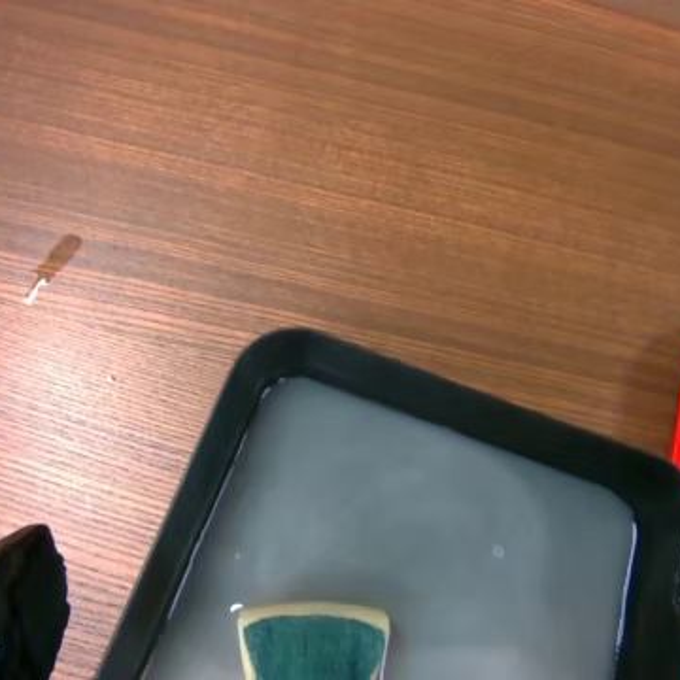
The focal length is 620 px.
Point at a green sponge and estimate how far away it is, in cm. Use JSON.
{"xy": [308, 641], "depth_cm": 21.0}
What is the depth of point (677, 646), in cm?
21.8
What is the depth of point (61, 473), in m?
0.252
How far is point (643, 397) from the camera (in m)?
0.286
